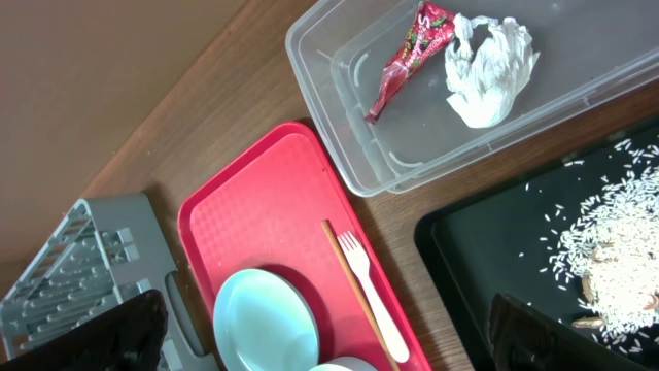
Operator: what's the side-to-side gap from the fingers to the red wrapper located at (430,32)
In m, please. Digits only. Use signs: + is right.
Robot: +0.105
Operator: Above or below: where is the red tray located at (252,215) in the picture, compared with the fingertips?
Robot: above
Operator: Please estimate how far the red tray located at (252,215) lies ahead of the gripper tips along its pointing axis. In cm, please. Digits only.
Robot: 35.1
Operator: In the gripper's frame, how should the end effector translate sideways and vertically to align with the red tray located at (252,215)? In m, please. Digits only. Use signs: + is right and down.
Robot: [-0.109, +0.172]
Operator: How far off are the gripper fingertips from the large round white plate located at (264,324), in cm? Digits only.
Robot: 42.6
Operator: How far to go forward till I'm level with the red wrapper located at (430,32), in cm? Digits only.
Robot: 30.4
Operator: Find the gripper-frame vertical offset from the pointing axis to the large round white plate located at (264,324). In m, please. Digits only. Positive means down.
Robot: +0.309
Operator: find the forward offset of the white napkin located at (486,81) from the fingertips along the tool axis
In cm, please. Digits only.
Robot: 23.9
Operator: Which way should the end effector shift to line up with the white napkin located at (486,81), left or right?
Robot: right
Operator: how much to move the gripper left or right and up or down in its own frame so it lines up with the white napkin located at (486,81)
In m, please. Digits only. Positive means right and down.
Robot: [+0.142, -0.031]
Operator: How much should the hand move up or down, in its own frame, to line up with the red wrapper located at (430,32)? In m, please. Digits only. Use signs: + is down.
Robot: -0.071
